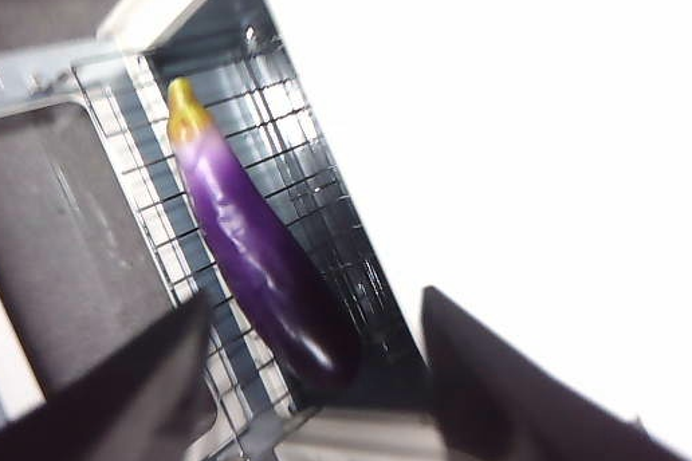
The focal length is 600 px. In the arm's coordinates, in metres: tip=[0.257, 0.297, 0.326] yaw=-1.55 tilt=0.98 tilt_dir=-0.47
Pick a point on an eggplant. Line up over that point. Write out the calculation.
Eggplant: pixel (258, 243)
Spot straight below the gripper: (23, 394)
Gap right in the picture ≈ 0.089 m
Gap up in the picture ≈ 0.078 m
Picture right, in the arm's axes = (cos(yaw), sin(yaw)) = (cos(-1.55), sin(-1.55)) = (0.021, -1.000)
Picture up, in the arm's axes = (-sin(yaw), cos(yaw)) = (1.000, 0.021)
Move = gap right · picture right + gap up · picture up = 0.089 · (0.021, -1.000) + 0.078 · (1.000, 0.021) = (0.080, -0.087) m
Target = tip + move = (0.257, 0.297) + (0.080, -0.087) = (0.337, 0.210) m
Length of the move = √(0.080² + (-0.087)²) = 0.118 m
Lined up already (within 0.02 m)? 0.118 ≥ 0.02, so no
